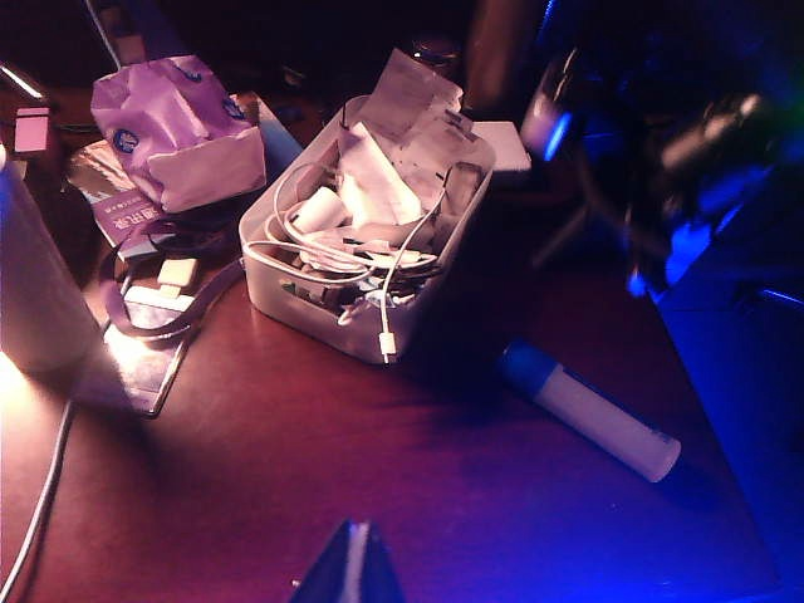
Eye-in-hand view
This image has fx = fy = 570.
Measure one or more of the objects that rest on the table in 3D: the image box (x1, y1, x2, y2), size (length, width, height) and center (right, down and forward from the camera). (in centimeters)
- white tube with blue cap: [500, 340, 681, 482]; [15.1, 3.3, 3.5]; [14.4, 9.0, 45.7] cm

